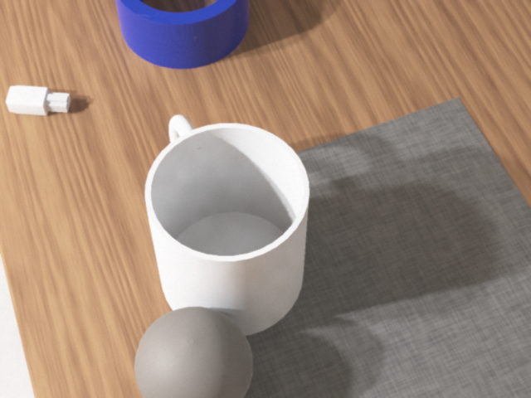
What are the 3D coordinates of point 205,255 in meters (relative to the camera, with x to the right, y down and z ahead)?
(-0.032, 0.030, 0.509)

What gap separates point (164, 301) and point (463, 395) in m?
0.19

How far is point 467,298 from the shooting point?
60.4 cm

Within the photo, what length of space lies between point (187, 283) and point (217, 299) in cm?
2.0

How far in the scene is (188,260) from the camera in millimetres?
517

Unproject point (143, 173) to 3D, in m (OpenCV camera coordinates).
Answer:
(-0.083, -0.017, 0.655)

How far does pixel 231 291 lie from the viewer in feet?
1.76

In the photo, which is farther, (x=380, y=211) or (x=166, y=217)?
(x=380, y=211)

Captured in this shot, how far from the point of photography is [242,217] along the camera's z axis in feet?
2.07

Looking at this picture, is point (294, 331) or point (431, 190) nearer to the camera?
point (294, 331)

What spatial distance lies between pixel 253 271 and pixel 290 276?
4.4 centimetres

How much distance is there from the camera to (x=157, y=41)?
68.3cm

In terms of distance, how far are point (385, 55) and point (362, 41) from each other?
0.02m

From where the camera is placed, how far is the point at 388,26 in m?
0.73

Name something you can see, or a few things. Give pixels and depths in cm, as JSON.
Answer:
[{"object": "plug", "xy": [36, 100], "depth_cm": 67.1}, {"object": "ball", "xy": [193, 356], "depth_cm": 51.3}]

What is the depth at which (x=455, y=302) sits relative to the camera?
0.60m

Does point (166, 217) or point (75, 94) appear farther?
point (75, 94)

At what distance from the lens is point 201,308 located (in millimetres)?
542
